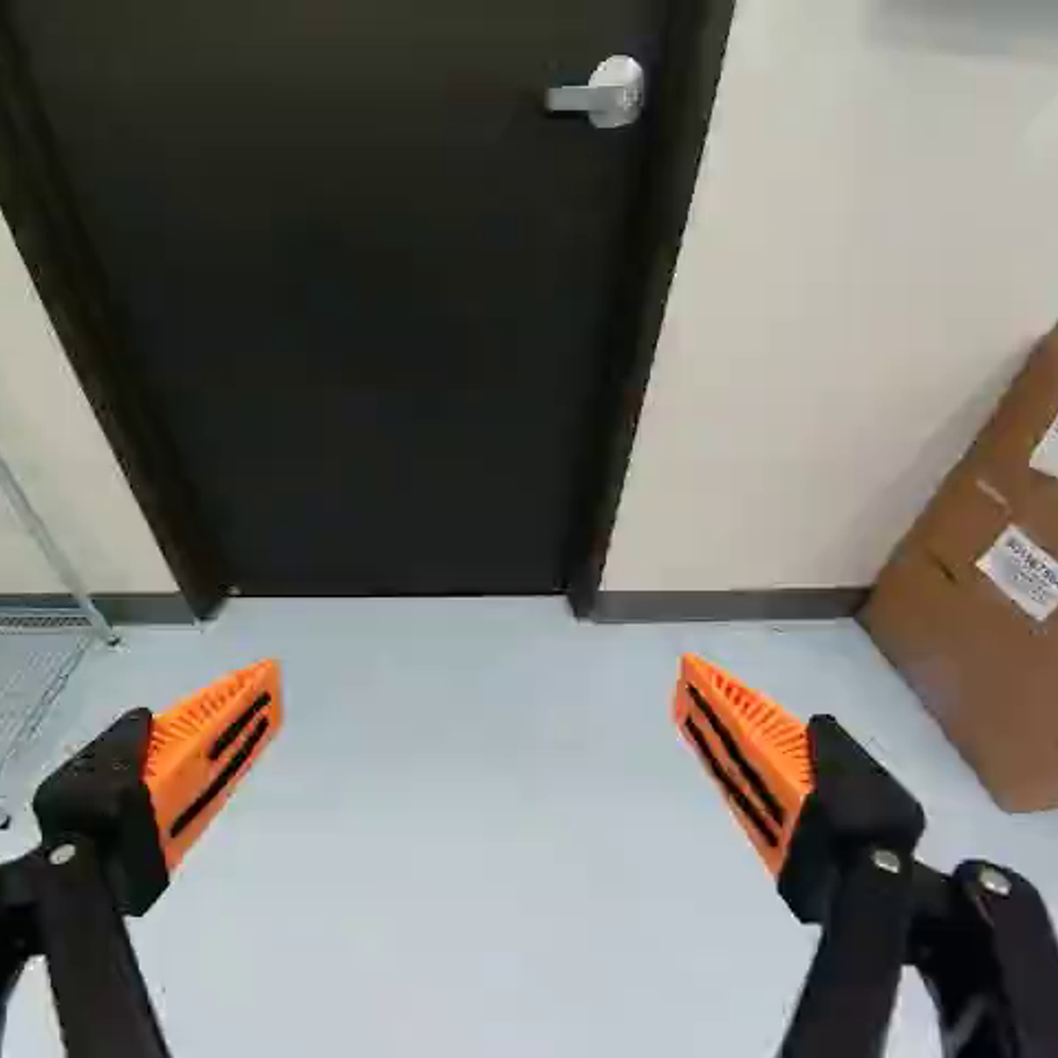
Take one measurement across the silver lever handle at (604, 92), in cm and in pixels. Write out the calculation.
True size ≈ 12.8 cm
Edge pixels: (547, 92), (644, 92)
Size in the image = 644 - 547 = 97 px
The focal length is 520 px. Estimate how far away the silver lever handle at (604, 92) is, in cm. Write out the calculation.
Distance = focal length × true size / size in the image = 520 × 12.8 / 97 = 68.6 cm
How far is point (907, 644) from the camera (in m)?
1.15
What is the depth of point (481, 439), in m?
1.08
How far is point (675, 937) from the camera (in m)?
0.82
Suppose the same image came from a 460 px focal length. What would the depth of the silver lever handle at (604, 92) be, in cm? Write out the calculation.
Distance = focal length × true size / size in the image = 460 × 12.8 / 97 = 60.7 cm
